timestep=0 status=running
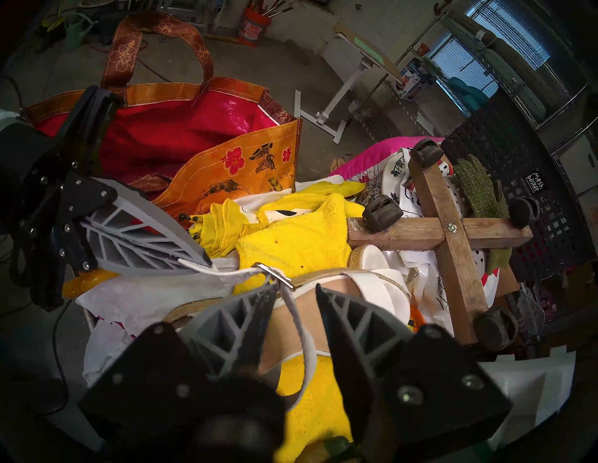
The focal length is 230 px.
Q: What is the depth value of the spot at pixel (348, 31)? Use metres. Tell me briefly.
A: That's 1.53 m.
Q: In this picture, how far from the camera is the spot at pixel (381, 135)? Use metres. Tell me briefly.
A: It's roughly 2.41 m from the lens.
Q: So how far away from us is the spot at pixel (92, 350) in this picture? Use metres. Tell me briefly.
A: Around 0.19 m.
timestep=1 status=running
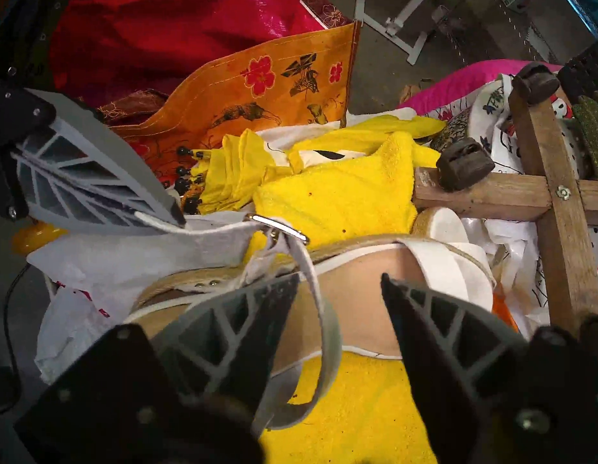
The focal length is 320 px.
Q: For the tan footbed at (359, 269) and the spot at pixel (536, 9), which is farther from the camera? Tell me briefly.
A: The spot at pixel (536, 9).
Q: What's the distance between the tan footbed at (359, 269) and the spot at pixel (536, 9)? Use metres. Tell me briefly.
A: Best guess: 2.70 m.
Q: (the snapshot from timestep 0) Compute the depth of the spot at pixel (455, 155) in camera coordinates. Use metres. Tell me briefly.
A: Maybe 0.59 m.
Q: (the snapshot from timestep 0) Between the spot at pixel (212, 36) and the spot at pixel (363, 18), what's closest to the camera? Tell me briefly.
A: The spot at pixel (212, 36) is in front.
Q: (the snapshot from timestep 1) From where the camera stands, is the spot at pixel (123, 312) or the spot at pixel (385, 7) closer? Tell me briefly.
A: The spot at pixel (123, 312), it seems.
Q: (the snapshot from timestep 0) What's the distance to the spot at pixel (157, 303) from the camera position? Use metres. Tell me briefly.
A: About 0.18 m.
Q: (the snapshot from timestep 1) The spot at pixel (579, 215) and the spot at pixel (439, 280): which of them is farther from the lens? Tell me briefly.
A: The spot at pixel (579, 215), I'd say.
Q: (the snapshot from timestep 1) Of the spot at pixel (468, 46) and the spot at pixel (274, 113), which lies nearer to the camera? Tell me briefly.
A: It's the spot at pixel (274, 113).
